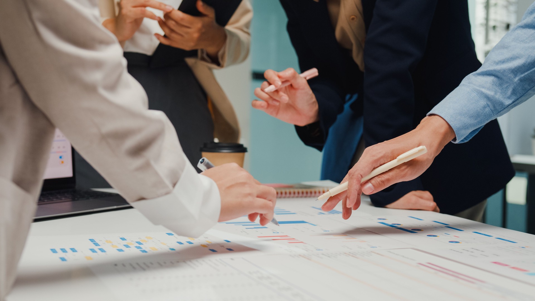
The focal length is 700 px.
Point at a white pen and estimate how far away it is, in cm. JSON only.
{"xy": [379, 170], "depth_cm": 86.2}
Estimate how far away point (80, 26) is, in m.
0.605
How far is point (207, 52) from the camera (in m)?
1.378
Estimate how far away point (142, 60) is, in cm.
132.9
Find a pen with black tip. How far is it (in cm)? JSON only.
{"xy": [208, 165], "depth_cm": 93.1}
